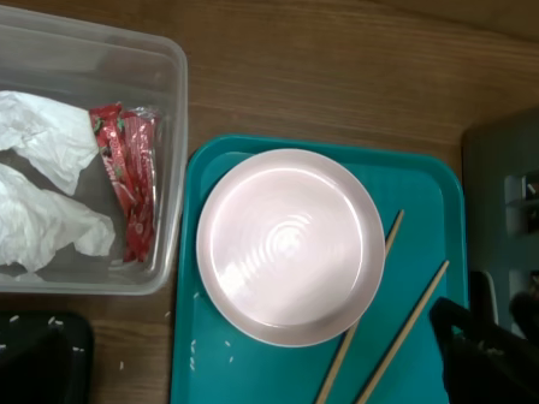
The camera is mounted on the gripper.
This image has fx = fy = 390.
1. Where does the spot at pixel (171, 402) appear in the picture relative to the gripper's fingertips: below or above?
below
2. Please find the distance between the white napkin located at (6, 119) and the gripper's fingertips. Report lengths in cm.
about 31.8 cm
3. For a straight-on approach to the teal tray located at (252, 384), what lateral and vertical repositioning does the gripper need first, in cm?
left 0.7 cm and down 23.0 cm
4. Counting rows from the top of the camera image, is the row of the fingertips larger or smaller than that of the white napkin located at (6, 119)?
larger
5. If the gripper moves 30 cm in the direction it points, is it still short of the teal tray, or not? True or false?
false
